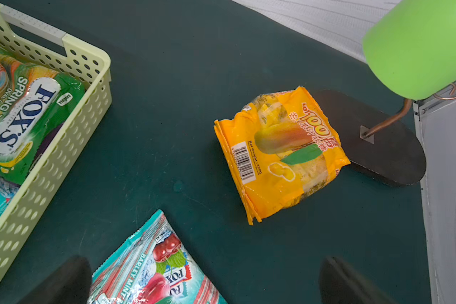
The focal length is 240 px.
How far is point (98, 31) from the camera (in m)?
0.414
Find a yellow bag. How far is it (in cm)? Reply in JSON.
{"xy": [285, 156], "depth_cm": 32.6}
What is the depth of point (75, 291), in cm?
8.2
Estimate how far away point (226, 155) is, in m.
0.323
